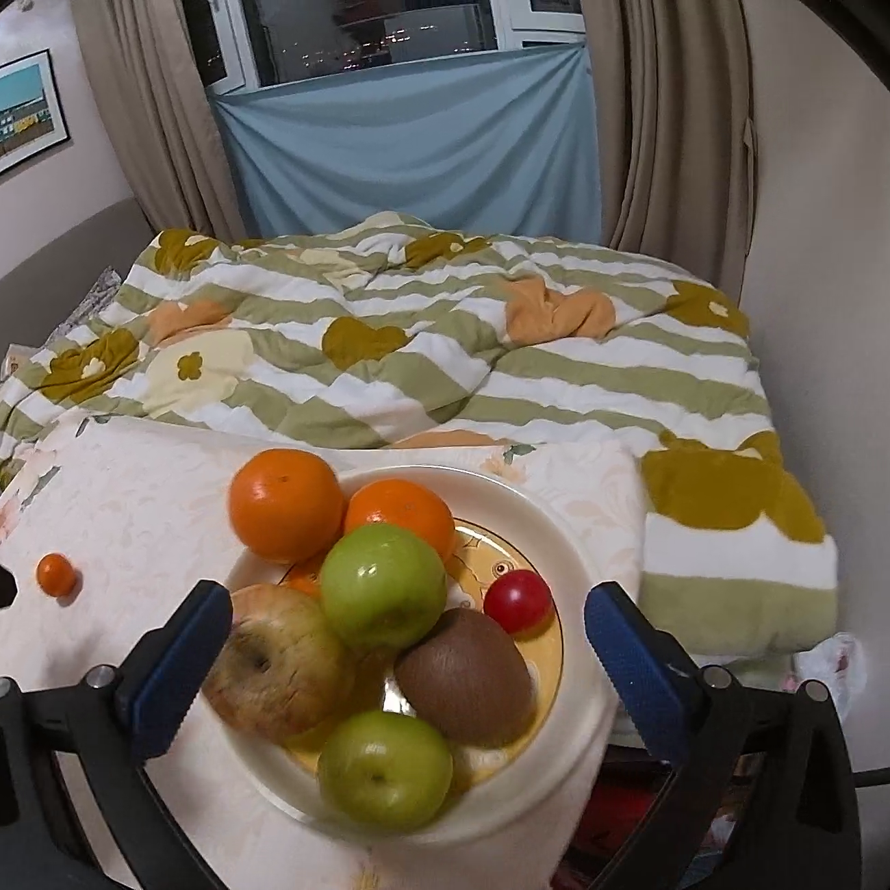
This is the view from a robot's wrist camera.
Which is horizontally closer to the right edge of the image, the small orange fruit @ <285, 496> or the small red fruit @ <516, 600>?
the small red fruit
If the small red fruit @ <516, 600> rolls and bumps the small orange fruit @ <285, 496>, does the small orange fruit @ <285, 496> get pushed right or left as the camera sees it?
left
